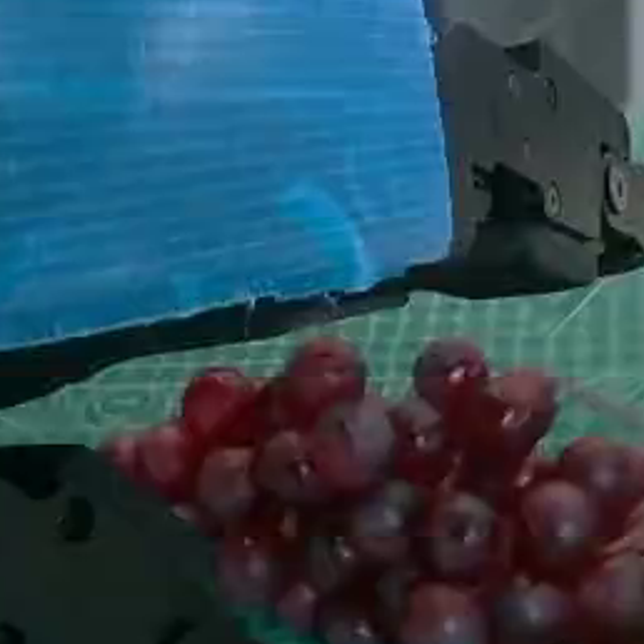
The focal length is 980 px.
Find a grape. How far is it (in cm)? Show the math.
Pixel: (445, 630)
Endpoints: (400, 630), (485, 630)
Span in the image = 485 - 400 = 85 px
Real span ~ 1.6 cm
Depth = focal length * real span / span in the image = 980 * 1.6 / 85 = 18.4 cm
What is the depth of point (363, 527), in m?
0.19
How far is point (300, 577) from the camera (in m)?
0.20
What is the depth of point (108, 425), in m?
0.29
